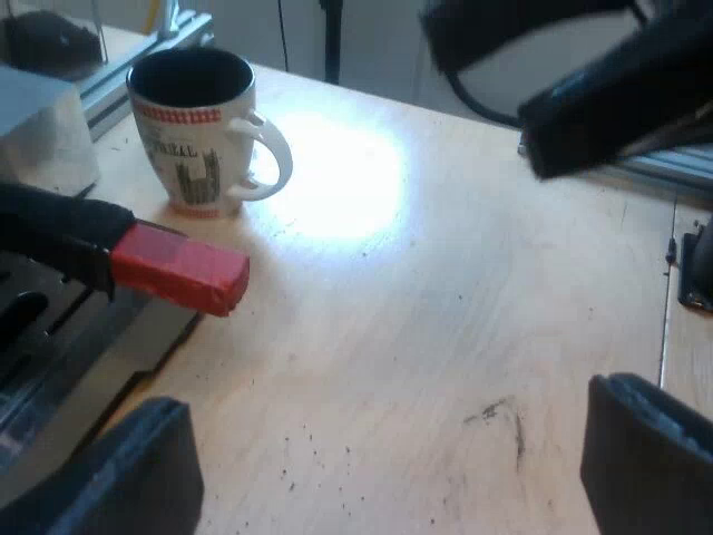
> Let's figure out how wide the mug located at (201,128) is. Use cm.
approx. 7.8cm
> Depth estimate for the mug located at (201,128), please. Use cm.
approx. 42.6cm
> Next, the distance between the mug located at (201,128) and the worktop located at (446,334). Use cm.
approx. 20.2cm
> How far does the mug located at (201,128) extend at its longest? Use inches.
approx. 4.4in
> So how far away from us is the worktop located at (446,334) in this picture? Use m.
approx. 0.430m
